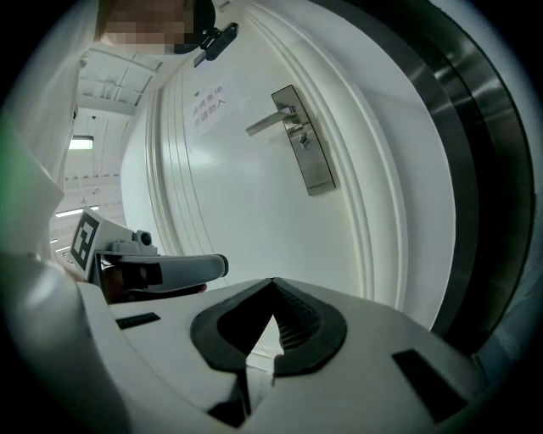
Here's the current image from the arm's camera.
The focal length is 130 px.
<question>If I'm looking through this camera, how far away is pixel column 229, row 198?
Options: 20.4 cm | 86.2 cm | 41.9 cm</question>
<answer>41.9 cm</answer>
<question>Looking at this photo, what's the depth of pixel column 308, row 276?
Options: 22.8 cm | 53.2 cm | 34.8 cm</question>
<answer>34.8 cm</answer>
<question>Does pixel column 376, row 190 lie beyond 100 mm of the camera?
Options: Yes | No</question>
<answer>Yes</answer>
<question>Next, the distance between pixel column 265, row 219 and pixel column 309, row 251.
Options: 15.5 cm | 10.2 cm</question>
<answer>15.5 cm</answer>
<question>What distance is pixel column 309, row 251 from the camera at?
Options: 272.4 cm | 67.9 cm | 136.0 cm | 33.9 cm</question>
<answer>33.9 cm</answer>
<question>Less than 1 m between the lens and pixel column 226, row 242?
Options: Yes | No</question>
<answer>Yes</answer>
